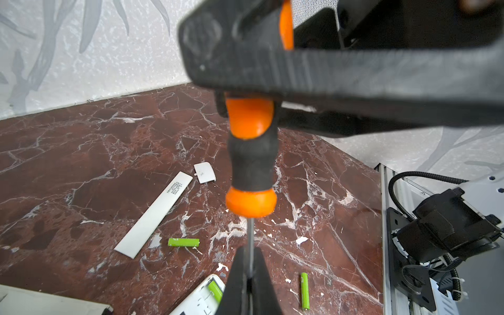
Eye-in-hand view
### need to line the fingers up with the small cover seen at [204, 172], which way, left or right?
left

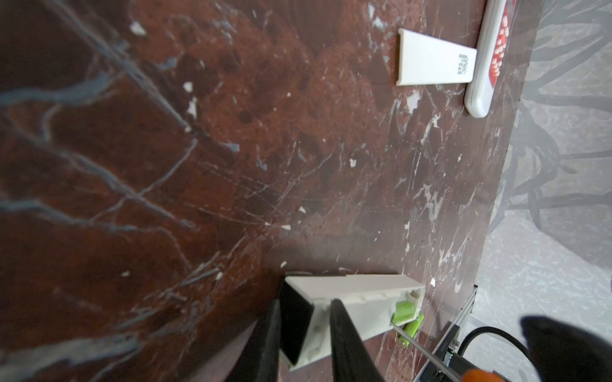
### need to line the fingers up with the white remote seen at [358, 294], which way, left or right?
right

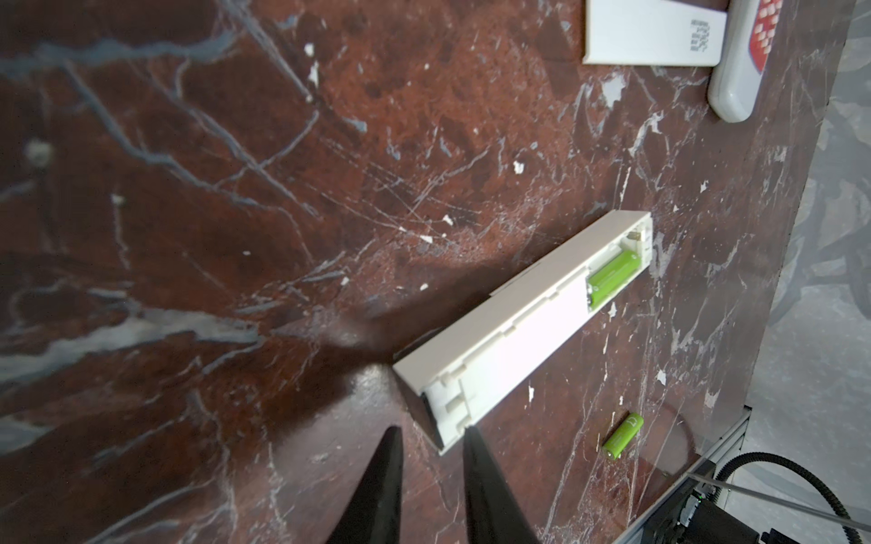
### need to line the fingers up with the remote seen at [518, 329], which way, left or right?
right

